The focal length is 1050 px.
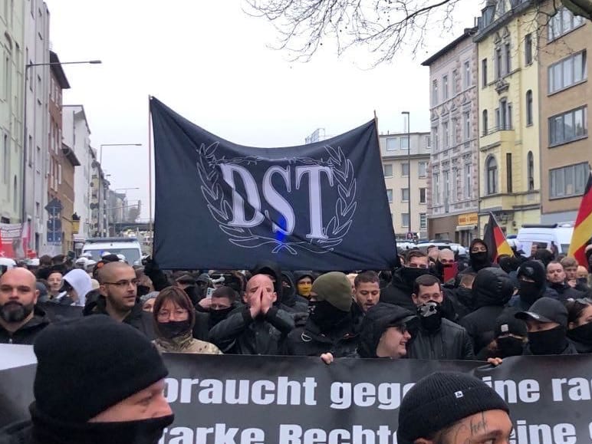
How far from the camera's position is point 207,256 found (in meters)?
7.45

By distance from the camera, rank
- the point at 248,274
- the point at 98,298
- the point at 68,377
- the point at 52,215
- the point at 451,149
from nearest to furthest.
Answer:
the point at 68,377
the point at 98,298
the point at 248,274
the point at 52,215
the point at 451,149

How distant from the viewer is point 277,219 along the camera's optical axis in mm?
7676

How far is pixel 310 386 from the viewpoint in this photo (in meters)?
4.94

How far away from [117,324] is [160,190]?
16.7 feet

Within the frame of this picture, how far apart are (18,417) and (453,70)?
7344cm

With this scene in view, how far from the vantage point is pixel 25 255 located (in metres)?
31.6

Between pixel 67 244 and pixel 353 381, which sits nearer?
pixel 353 381

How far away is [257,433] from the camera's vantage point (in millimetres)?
4761

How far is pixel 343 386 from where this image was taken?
4.94 metres

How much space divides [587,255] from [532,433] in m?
10.4

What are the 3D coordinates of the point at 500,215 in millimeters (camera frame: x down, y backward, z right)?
(-379, -65233, 12786)

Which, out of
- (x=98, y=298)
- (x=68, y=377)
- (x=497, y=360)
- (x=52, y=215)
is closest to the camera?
(x=68, y=377)

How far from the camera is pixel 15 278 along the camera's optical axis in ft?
18.6

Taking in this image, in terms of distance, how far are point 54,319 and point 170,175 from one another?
5.49ft

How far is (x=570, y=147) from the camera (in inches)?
2136

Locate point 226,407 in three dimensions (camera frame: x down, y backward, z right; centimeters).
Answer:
(84, -483, -31)

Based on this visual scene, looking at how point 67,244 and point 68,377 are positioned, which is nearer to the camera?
point 68,377

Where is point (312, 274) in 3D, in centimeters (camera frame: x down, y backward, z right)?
(62, -1235, 20)

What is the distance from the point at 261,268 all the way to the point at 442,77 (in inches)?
2889

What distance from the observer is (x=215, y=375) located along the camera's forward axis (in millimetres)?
4910

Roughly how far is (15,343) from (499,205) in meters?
61.6

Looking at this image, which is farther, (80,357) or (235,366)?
(235,366)
